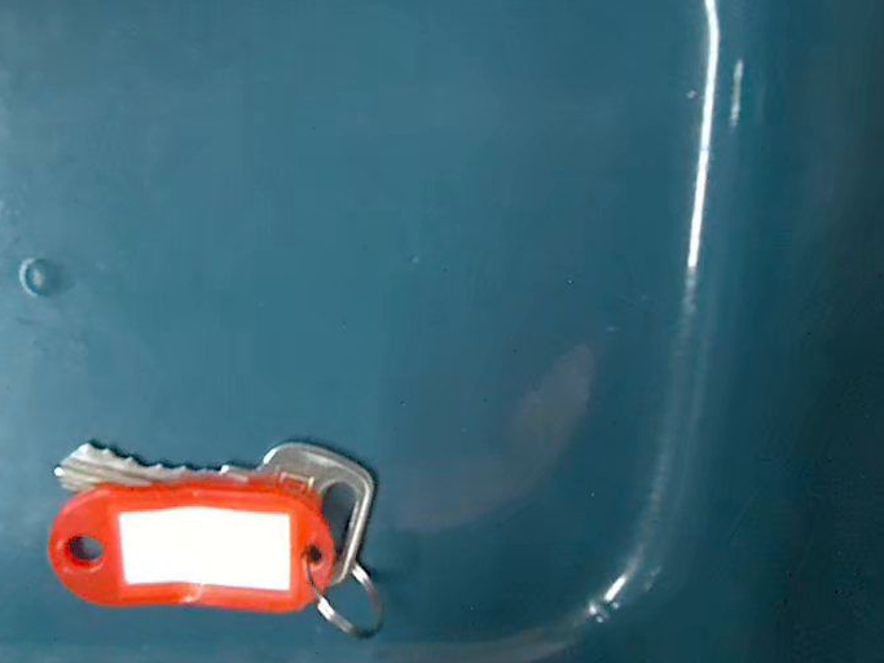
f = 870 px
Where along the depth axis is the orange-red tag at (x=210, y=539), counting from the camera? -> 15.2 centimeters
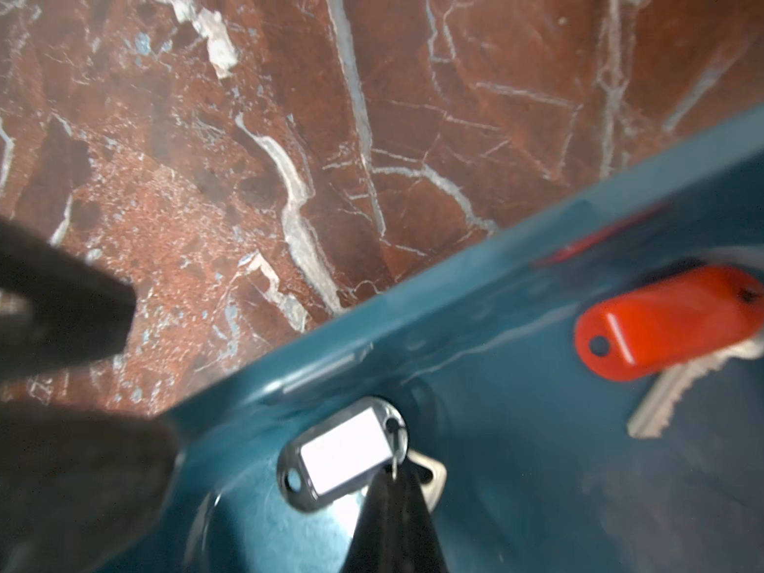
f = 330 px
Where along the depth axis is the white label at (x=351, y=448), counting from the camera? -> 9.8 centimeters
